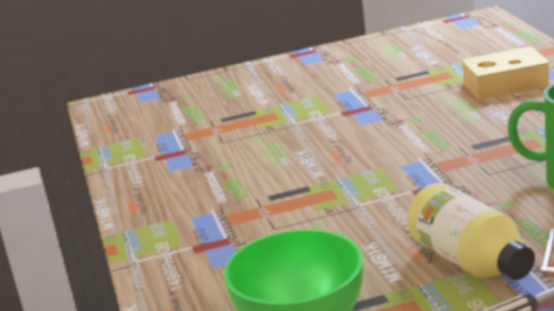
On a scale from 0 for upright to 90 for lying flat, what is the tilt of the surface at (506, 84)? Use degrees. 0 deg
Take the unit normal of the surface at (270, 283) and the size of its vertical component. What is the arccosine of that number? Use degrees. 56 deg
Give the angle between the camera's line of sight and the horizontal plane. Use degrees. 25 deg
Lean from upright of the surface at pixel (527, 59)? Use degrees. 89 deg
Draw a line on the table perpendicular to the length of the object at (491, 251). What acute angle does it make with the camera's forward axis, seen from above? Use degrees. 60 deg
